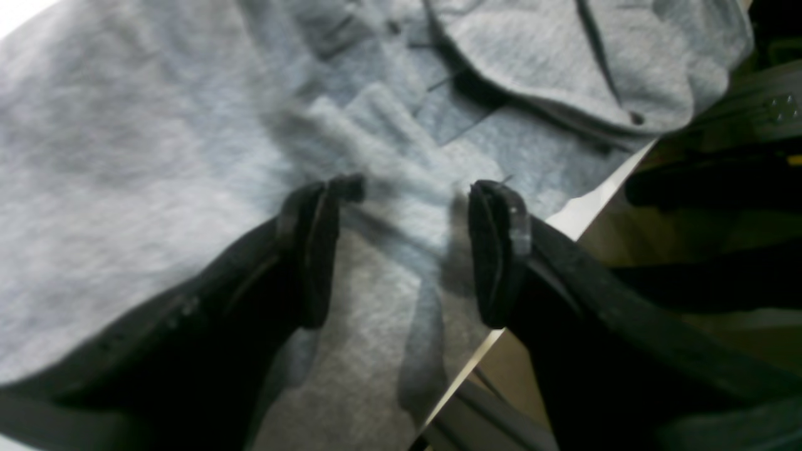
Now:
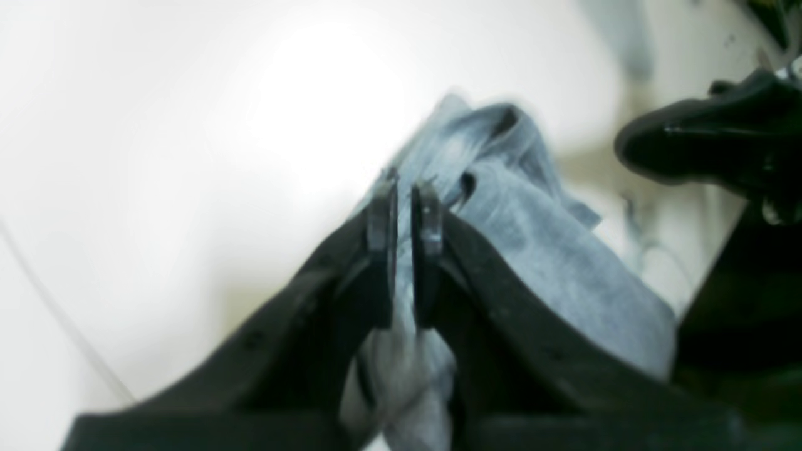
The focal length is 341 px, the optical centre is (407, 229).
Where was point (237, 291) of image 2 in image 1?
out of view
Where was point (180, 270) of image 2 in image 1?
out of view
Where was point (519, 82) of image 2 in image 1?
out of view
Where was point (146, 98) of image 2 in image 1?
out of view
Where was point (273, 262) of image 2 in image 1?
out of view
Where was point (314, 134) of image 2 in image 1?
out of view
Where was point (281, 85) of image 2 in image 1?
out of view
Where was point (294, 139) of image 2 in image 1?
out of view
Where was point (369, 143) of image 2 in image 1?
out of view
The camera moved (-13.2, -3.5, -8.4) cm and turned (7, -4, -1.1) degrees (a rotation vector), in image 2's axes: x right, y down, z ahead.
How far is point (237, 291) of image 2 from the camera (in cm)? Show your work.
Same point in image 1: out of view, so can't triangulate
Depth ≈ 17.7 cm
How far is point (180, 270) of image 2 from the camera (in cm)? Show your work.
Same point in image 1: out of view, so can't triangulate
Depth ≈ 17.1 cm
